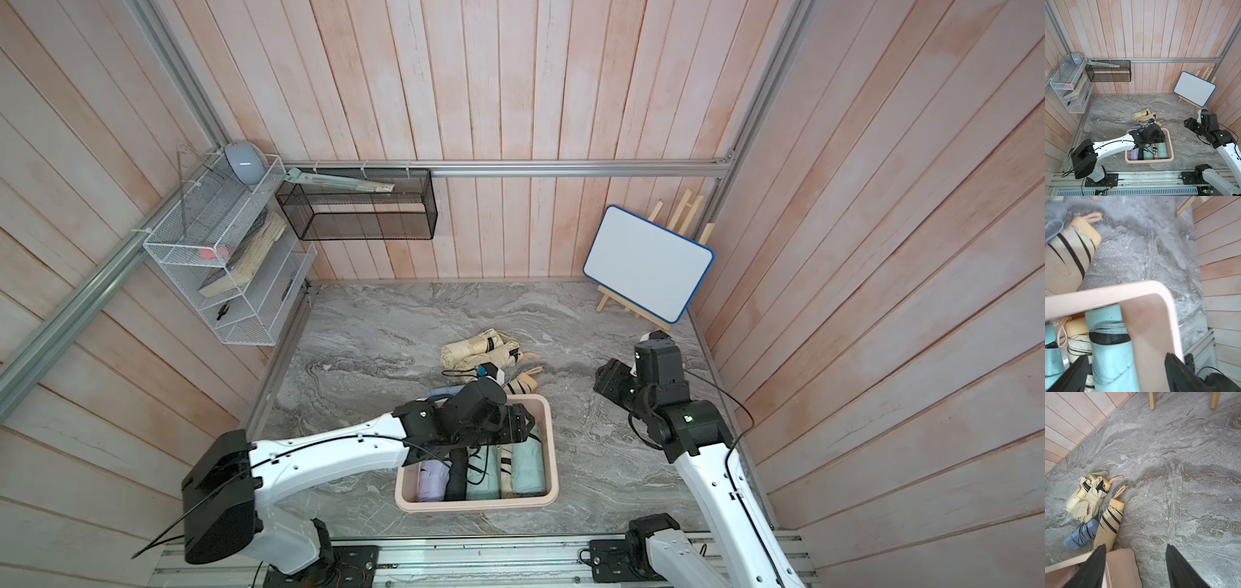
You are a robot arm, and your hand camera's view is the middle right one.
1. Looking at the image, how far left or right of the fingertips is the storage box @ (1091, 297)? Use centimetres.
2.3 centimetres to the left, approximately.
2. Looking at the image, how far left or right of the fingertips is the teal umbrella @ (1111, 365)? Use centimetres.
1.9 centimetres to the left, approximately.
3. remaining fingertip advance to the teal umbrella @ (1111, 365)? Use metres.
Approximately 0.021 metres.
